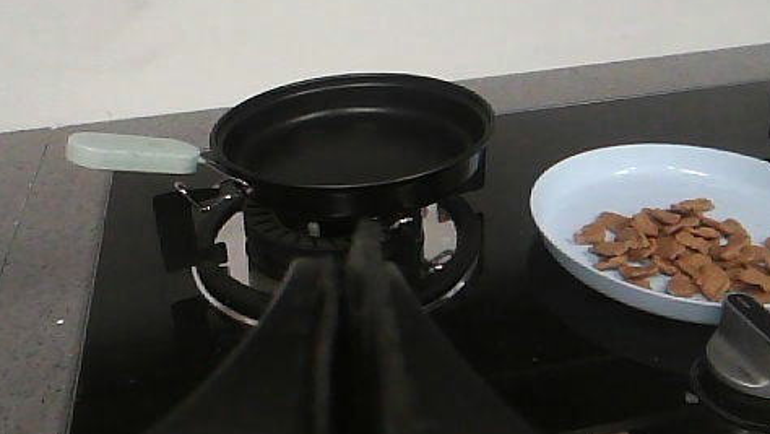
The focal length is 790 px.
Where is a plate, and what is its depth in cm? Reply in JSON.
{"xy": [611, 182], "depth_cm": 54.1}
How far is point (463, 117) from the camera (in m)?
0.484
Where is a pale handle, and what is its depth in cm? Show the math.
Pixel: (132, 155)
Endpoints: (65, 149), (201, 158)
Span in pixels = √((201 − 65)² + (158 − 149)²) = 136 px
Real span ≈ 6.5 cm
Distance = focal length × real span / span in pixels = 790 × 6.5 / 136 = 37.8 cm
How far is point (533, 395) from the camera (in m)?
0.378
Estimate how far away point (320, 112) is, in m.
0.533
